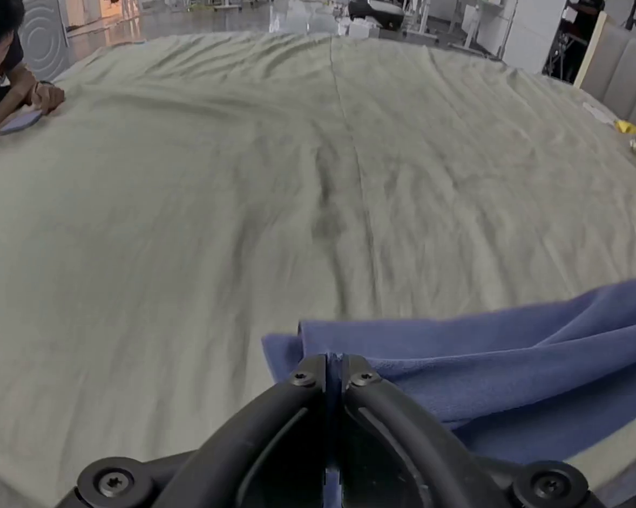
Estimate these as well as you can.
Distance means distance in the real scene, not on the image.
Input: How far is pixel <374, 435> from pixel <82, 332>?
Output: About 23.3 cm.
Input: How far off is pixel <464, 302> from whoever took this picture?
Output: Maybe 23.6 cm.
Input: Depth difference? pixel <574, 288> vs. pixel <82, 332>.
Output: It's 5.4 cm farther away.
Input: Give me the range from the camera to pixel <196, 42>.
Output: Around 71.0 cm.
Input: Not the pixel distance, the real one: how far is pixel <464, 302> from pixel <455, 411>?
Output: About 10.6 cm apart.
